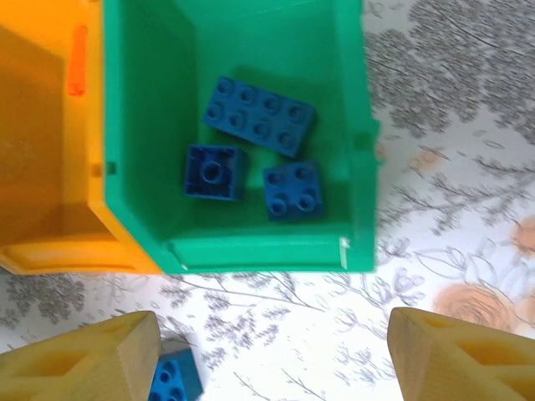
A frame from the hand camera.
> If the small blue brick at x=276, y=121 were exchanged with the blue lego at x=175, y=382, would the small blue brick at x=276, y=121 have to travel leftward in the camera's view?
yes
> Suppose the blue lego at x=175, y=382 gets carried past the small blue brick at x=276, y=121 to its far side. Would it go left or right across the image?
right
